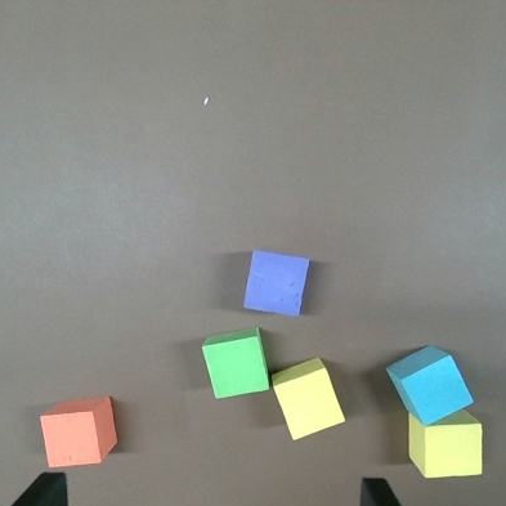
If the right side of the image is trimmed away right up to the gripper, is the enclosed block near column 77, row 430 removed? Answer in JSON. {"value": "no"}
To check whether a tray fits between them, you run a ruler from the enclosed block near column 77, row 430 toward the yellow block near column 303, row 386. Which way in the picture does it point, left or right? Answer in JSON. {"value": "right"}
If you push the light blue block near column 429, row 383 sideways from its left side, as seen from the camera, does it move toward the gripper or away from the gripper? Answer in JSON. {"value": "away from the gripper"}
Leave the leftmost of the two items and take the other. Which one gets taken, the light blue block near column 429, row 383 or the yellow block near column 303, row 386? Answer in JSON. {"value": "the light blue block"}
